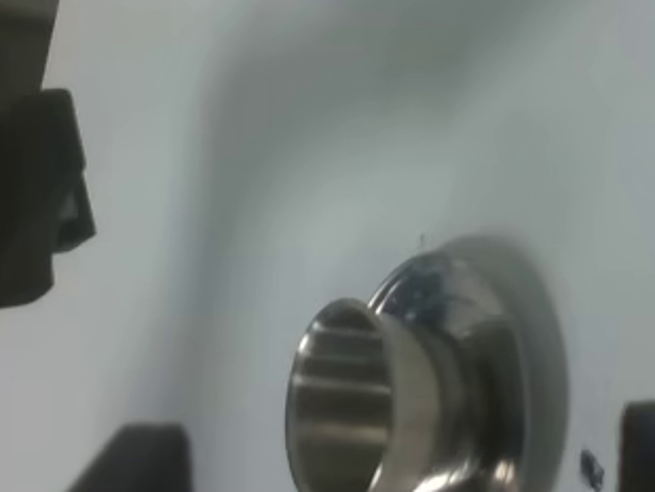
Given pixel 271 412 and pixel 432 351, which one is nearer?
pixel 432 351

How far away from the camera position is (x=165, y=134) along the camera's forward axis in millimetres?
609

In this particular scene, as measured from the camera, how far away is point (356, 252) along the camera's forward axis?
44.2 cm

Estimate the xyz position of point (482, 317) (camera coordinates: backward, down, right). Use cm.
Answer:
(-36.3, 2.0, 4.4)

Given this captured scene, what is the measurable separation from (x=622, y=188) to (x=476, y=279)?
5.7 centimetres

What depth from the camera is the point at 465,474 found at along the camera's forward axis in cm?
34.2

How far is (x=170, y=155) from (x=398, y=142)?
0.197 meters

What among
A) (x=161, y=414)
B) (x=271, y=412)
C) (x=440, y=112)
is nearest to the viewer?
(x=440, y=112)

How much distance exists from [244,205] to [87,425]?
0.542ft

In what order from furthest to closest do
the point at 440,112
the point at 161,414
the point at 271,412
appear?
the point at 161,414, the point at 271,412, the point at 440,112

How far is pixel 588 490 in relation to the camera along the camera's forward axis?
326 millimetres

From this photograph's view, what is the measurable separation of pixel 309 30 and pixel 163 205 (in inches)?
5.40

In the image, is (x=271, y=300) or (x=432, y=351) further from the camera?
(x=271, y=300)

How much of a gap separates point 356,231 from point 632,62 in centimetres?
13.7

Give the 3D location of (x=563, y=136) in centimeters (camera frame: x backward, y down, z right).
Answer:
(-35.4, -3.0, 6.5)

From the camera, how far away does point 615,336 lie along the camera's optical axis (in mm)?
325

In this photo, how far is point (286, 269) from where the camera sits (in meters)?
0.483

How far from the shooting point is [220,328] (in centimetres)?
52.1

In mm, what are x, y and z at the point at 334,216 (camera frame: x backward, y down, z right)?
(-458, -11, 3)

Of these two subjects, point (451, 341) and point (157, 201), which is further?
point (157, 201)

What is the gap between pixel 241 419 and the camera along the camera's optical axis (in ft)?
1.611

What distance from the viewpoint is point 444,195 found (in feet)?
1.314

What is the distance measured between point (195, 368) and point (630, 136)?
0.256 m
